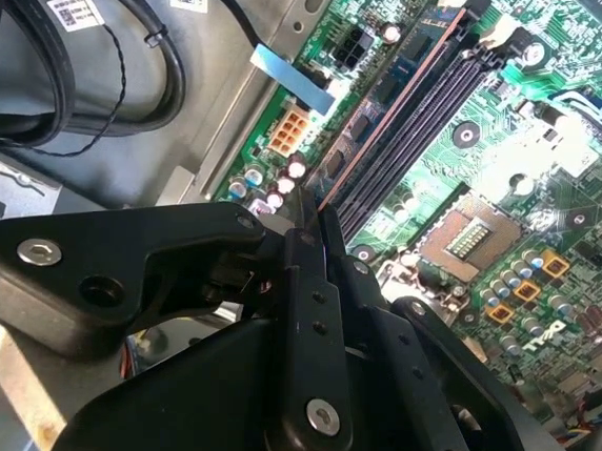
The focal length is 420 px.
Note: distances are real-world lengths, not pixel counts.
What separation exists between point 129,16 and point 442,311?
0.675 feet

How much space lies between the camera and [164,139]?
0.655 ft

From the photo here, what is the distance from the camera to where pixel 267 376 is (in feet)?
0.242

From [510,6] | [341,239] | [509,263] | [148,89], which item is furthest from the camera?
[509,263]

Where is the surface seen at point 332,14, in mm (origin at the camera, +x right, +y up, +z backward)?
(12, 82, -161)

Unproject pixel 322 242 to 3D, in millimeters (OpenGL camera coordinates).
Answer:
(7, -5, -127)

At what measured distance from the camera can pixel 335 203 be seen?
193 millimetres

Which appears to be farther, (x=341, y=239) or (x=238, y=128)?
(x=238, y=128)

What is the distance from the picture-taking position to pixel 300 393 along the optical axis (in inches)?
2.54

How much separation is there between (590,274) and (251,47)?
0.674 ft

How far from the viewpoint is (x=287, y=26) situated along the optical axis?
17.3 centimetres

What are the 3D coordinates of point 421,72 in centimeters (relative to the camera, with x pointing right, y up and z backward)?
(4.3, 5.5, -14.9)

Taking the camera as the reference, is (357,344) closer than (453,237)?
Yes

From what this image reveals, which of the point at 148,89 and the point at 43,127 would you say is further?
the point at 148,89

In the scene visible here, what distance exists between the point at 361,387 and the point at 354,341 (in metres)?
0.018

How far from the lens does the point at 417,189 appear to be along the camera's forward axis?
196mm

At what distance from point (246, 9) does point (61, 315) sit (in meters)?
0.152

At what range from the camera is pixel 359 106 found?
17.1cm

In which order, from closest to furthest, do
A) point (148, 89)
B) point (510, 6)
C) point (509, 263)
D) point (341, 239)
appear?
point (341, 239), point (510, 6), point (148, 89), point (509, 263)

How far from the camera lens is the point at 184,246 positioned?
0.090 meters

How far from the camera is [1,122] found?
164mm

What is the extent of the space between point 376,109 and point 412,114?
2.0 centimetres
